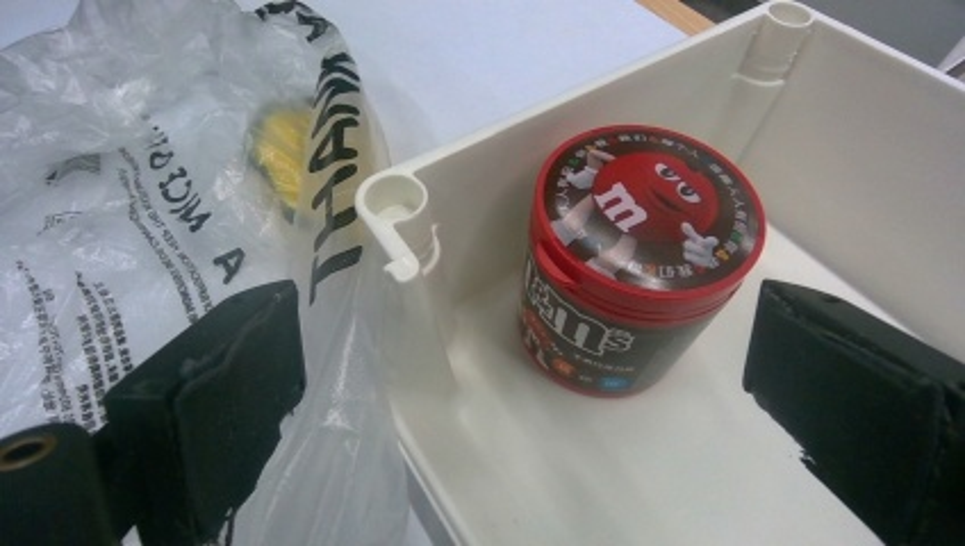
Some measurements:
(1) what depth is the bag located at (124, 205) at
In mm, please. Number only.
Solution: 210
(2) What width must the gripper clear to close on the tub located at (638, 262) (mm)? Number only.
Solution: 55
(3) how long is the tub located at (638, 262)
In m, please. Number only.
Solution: 0.090
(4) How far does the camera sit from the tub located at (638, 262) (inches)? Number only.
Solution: 5.0
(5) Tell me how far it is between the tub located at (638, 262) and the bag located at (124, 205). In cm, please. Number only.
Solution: 21.2
